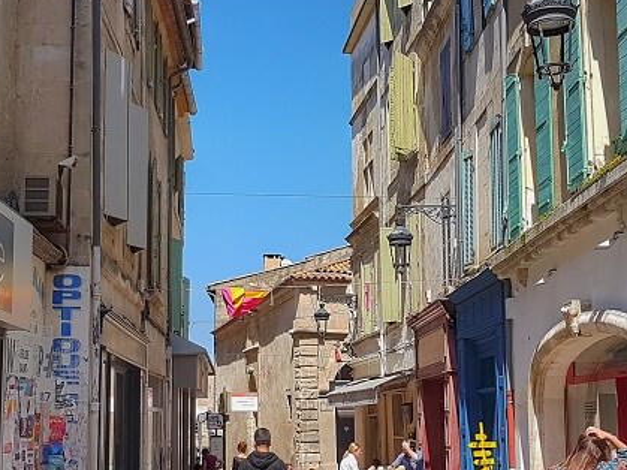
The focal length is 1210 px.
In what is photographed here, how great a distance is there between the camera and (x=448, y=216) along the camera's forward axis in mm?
20046

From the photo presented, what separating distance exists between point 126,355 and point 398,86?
9288 mm

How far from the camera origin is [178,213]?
27905 millimetres

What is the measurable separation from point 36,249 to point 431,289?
11435 millimetres

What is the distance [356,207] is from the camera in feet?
104

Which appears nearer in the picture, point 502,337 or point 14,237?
point 14,237

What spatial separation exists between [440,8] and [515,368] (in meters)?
7.58

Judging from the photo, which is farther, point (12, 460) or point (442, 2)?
point (442, 2)

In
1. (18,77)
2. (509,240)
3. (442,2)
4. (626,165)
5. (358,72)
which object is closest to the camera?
(626,165)

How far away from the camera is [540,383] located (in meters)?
13.7

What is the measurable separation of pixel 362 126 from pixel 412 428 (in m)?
9.31

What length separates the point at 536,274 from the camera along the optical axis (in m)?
13.9

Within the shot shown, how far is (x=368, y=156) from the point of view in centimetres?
3006

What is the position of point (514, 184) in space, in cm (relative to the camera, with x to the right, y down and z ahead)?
(240, -60, 1441)

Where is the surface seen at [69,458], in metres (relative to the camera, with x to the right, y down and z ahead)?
(-2.54, 2.33, 12.69)

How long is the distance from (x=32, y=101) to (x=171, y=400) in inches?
551

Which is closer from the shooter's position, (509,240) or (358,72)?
(509,240)

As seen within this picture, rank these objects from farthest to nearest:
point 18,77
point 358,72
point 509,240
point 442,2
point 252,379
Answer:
point 252,379, point 358,72, point 442,2, point 509,240, point 18,77

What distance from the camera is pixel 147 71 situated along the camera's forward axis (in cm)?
2071

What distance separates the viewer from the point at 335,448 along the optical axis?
3743cm

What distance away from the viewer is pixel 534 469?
13787mm

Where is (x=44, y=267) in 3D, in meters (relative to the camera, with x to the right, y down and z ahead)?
(-2.75, 0.33, 12.44)

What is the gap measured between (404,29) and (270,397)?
18.1 metres
